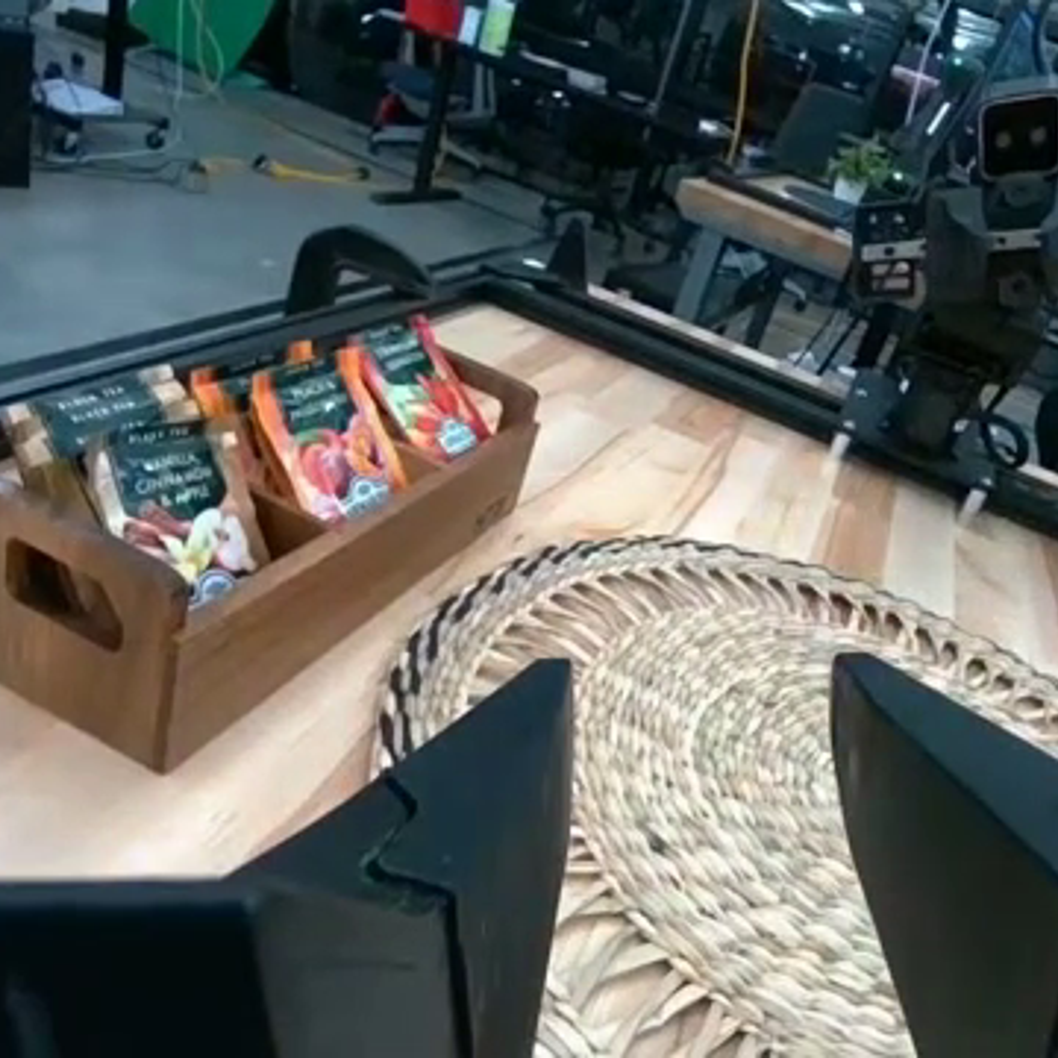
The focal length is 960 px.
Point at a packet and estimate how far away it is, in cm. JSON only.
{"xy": [412, 380], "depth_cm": 42.8}
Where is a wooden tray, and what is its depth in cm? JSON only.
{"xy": [151, 671], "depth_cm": 26.8}
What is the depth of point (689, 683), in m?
0.398
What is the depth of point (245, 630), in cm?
29.5
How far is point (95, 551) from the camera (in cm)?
26.2
